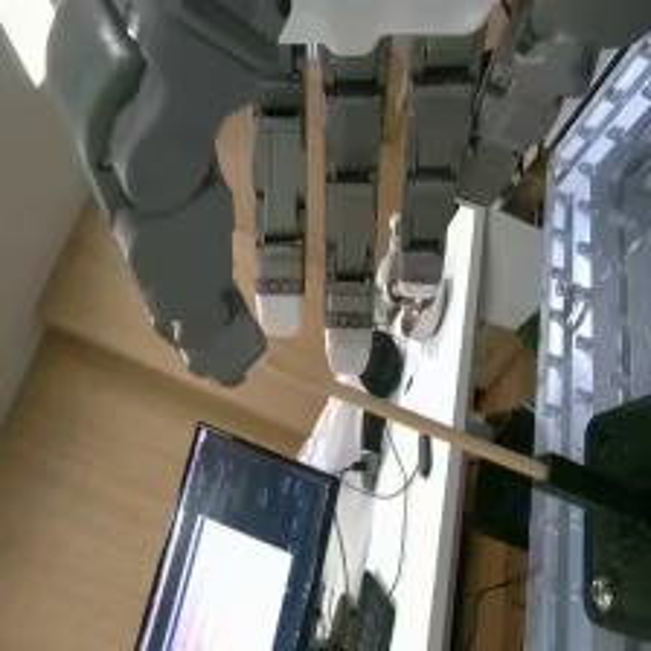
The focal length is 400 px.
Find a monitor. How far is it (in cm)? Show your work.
Pixel: (239, 568)
Edge pixels: (170, 537), (318, 579)
Apparent span = √((318 − 170)² + (579 − 537)²) = 154 px
Physical span ≈ 31.6 cm
Distance = focal length × physical span / apparent span = 400 × 31.6 / 154 = 82.1 cm
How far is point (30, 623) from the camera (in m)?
2.11
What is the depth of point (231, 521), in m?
0.83
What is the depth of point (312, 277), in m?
2.67
